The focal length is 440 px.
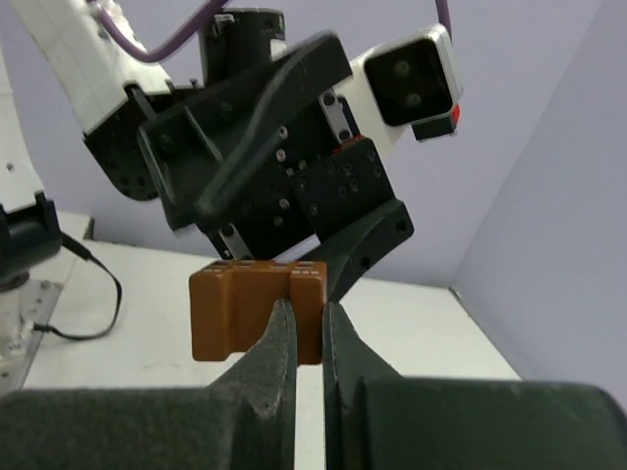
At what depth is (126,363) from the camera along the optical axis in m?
0.499

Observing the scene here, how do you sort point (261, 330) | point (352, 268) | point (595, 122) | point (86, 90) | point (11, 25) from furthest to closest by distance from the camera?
point (595, 122), point (11, 25), point (86, 90), point (352, 268), point (261, 330)

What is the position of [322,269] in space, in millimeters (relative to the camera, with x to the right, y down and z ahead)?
(3, 12, 155)

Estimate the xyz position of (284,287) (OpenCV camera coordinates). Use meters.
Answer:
(-0.010, 0.018, 0.148)

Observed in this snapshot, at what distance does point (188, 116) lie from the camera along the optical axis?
0.200 meters

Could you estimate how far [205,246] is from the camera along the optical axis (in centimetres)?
77.5

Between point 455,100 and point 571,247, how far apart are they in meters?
0.587

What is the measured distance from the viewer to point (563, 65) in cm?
77.0

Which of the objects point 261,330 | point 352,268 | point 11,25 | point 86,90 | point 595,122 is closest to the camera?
point 261,330

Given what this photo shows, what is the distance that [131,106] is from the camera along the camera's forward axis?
0.301 metres

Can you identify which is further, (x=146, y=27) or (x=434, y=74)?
(x=146, y=27)

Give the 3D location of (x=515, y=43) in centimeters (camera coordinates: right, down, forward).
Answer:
(33.7, -31.9, 73.5)

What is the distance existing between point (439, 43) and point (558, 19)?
656 millimetres

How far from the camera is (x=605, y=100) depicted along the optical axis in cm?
69.6

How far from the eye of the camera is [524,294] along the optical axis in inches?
30.53

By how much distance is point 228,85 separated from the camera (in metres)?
0.210

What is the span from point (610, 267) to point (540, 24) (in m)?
0.410

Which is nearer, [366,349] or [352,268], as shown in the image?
[366,349]

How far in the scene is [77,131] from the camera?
0.660 m

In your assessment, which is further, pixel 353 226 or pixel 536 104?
pixel 536 104

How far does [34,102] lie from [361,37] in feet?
1.594

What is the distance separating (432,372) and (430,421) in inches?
27.36

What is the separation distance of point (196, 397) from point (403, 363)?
0.681m
